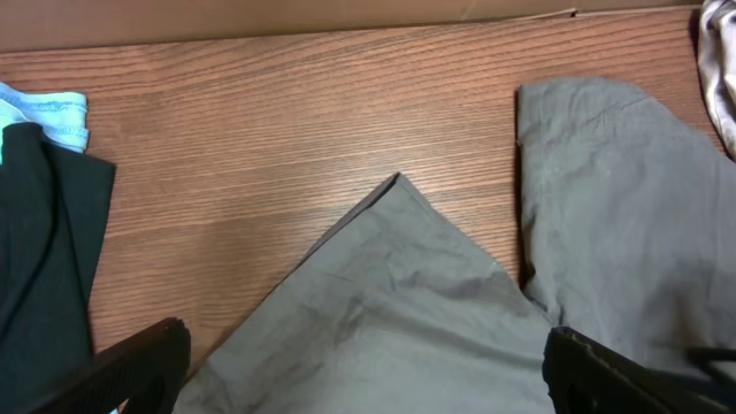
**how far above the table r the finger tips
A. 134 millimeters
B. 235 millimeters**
B.

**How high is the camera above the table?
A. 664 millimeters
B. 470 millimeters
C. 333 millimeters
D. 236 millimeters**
C.

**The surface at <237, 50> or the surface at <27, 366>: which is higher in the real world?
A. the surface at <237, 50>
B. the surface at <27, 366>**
B.

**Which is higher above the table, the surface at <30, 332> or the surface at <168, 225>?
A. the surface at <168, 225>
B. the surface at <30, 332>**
B.

